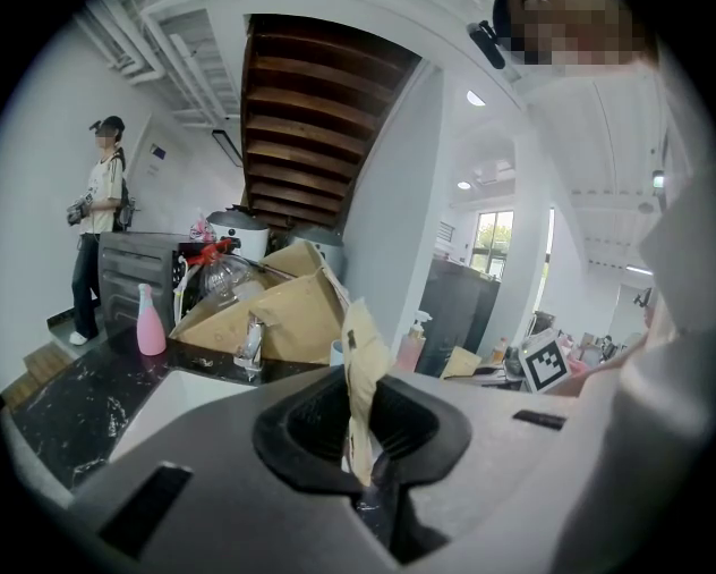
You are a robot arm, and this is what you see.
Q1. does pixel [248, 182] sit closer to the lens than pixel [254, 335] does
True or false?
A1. False

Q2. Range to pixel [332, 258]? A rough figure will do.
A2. 151 cm

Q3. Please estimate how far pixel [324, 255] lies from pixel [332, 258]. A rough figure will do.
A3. 8 cm

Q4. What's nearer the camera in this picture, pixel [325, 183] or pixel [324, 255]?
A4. Pixel [324, 255]

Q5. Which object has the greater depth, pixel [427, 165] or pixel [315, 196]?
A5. Pixel [315, 196]

